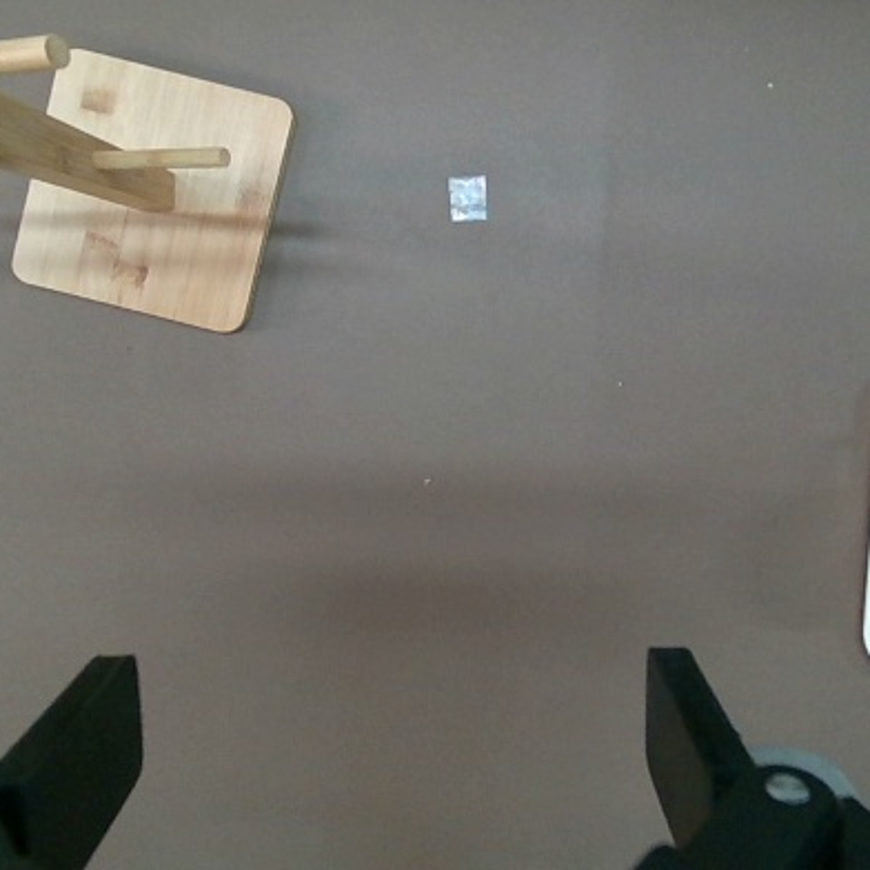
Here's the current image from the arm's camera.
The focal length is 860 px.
- Estimate the left/right move needed to align the gripper with the small scrap at pixel x=471, y=196. (in mm)
- 22 millimeters to the right
- Along the approach axis only, how far from the fingertips to the small scrap at pixel x=471, y=196? (in mm)
- ~425 millimeters
- how much up/down does the arm need to go, in the gripper frame, to face the small scrap at pixel x=471, y=196 straight on
(in mm)
- 126 millimeters up
